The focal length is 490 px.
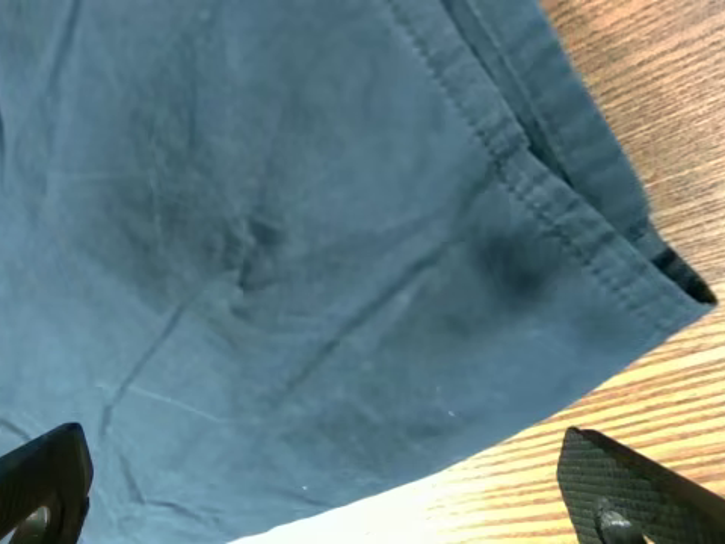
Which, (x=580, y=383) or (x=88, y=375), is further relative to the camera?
(x=88, y=375)

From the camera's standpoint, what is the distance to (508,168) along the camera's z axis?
0.142 meters

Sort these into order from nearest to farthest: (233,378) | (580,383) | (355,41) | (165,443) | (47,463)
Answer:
(47,463), (355,41), (580,383), (233,378), (165,443)

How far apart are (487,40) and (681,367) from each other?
0.120m

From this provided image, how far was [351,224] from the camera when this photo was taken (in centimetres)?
15.8

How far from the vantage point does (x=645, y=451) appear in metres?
0.177

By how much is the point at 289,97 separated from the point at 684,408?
0.163 metres

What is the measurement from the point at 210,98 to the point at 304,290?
7.0 centimetres

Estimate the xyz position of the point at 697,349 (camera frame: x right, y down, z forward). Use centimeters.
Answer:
(10.5, 2.4, 15.9)

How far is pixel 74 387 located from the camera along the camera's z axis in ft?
0.721

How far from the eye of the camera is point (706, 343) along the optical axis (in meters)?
0.158

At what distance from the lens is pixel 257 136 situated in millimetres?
155

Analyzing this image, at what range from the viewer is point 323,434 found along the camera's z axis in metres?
0.191

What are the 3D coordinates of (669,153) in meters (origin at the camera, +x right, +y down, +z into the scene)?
(0.085, -0.033, 0.140)

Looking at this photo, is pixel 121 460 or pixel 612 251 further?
pixel 121 460

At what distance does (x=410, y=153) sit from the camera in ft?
0.482

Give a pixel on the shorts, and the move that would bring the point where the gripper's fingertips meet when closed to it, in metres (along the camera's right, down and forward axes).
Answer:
(310, 242), offset (-0.012, -0.044, 0.069)

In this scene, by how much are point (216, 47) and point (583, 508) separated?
152 mm
